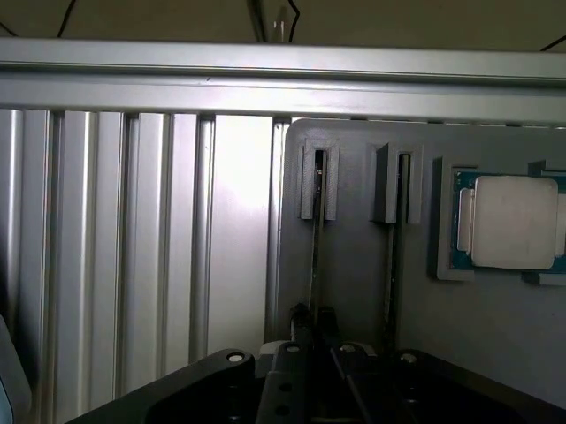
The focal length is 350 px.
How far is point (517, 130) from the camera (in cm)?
17.1
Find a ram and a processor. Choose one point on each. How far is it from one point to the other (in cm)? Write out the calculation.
Ram: pixel (316, 256), depth ≈ 16.8 cm
Processor: pixel (512, 222), depth ≈ 15.7 cm
Difference in the image plane ≈ 9.0 cm
Depth difference = 16.8 - 15.7 = 1.1 cm
Distance = √(difference in the image plane² + depth difference²) = √(9.0² + 1.1²) = 9.1 cm
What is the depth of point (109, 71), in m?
0.183
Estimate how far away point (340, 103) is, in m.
0.178
